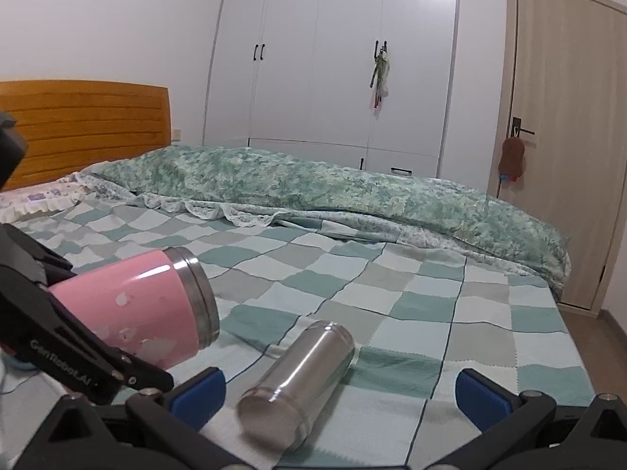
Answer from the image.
[request] How wide does the hand have to open to take the steel flask? Answer in mm. Leave out the unit.
[reply] 60
[request] Estimate the distance between the camera and the rumpled green quilt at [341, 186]. Answer in mm. Leave out the unit.
[reply] 991
[request] Which of the two, the door or the wooden headboard, is further from the camera?
[reply] door
[request] The door at [574, 134] from the rumpled green quilt at [341, 186], distance? Answer in mm. Leave out the unit.
[reply] 1602
